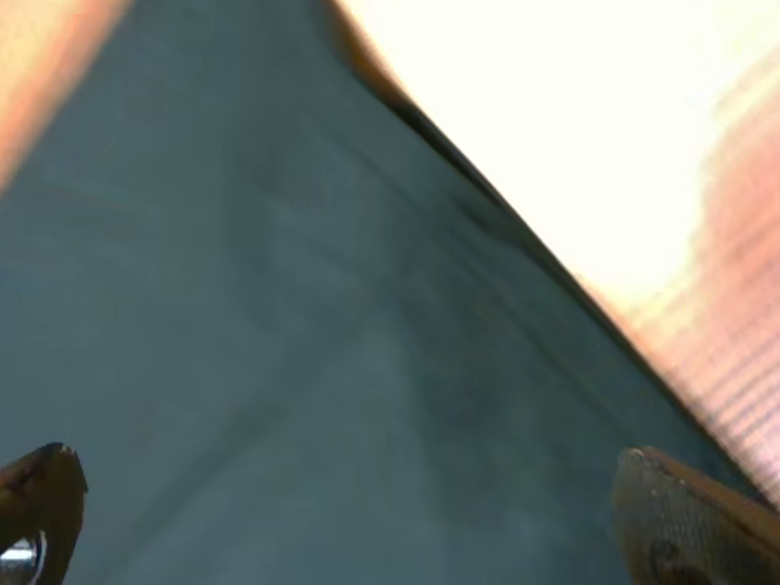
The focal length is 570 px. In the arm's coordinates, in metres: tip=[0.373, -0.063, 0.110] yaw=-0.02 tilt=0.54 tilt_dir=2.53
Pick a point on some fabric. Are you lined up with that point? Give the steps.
Fabric: at (246, 307)
Spot straight below the gripper: (493, 332)
Gap right in the image ≈ -0.105 m
Gap up in the image ≈ -0.002 m
Image right, in the arm's axes = (cos(yaw), sin(yaw)) = (cos(-0.02), sin(-0.02)) = (1.000, -0.020)
Image up, in the arm's axes = (-sin(yaw), cos(yaw)) = (0.020, 1.000)
Move = gap right × image right + gap up × image up = -0.105 × (1.000, -0.020) + (-0.002) × (0.020, 1.000) = (-0.105, 0.000) m
Target = tip + move = (0.373, -0.063) + (-0.105, 0.000) = (0.268, -0.063) m
Distance to move = √((-0.105)² + 0.000²) = 0.105 m
Lined up (within 0.02 m)? 0.105 ≥ 0.02, so no
